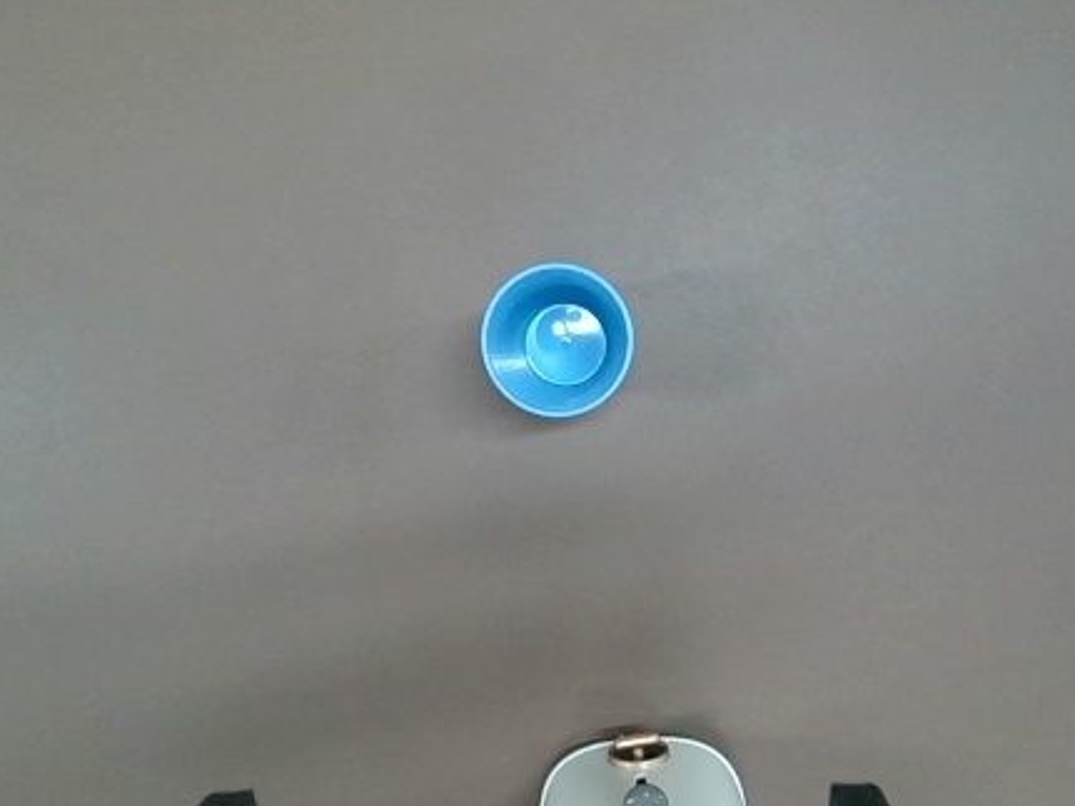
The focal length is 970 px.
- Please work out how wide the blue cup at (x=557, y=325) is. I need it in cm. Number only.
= 8.8
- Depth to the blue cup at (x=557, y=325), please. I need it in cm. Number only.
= 61.0
